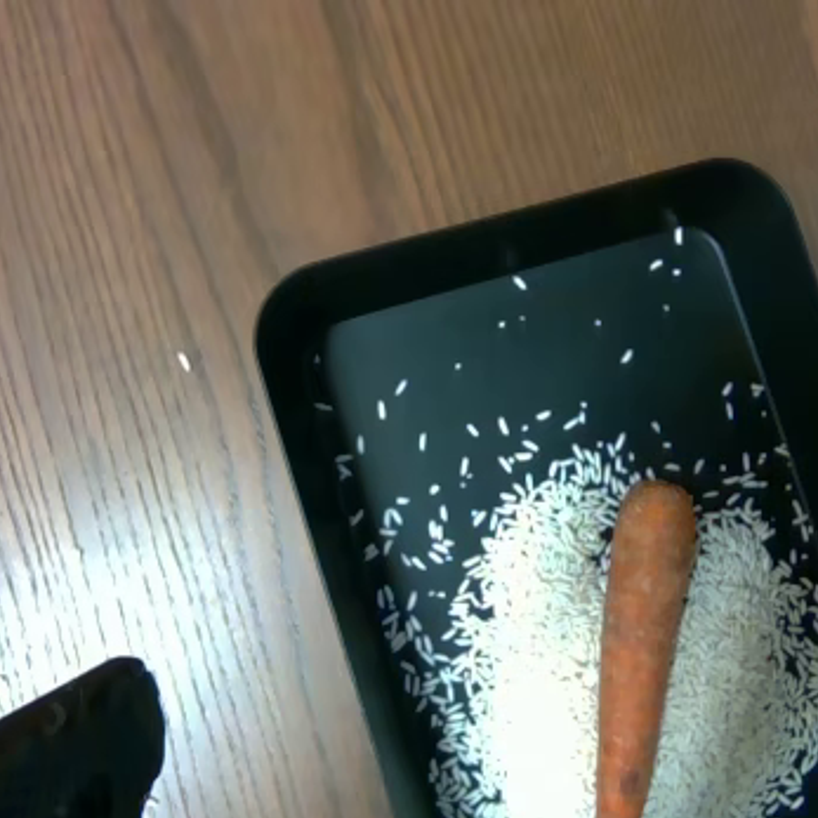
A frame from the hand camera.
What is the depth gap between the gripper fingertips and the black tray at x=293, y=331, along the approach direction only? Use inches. 7.0 inches
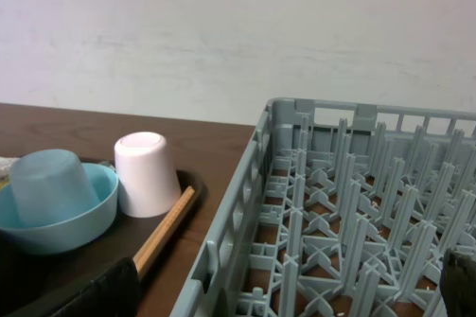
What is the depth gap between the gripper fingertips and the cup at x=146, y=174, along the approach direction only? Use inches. 9.1 inches
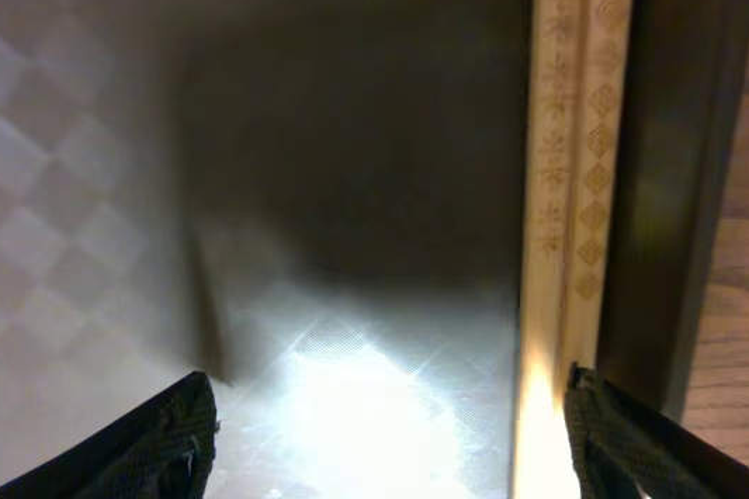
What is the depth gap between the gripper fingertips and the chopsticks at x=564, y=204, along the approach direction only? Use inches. 0.4 inches
